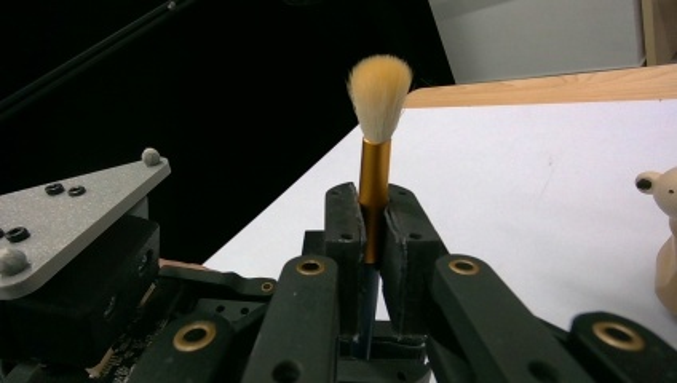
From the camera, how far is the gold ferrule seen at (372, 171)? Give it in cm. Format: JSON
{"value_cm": 9.4}
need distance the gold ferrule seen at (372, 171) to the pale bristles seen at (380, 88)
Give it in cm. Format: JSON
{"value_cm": 2.2}
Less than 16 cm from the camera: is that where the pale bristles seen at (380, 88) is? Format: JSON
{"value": true}
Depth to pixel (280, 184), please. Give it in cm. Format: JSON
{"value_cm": 126.3}
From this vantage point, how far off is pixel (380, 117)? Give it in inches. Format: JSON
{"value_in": 3.4}
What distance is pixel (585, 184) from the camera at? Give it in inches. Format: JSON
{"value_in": 11.1}
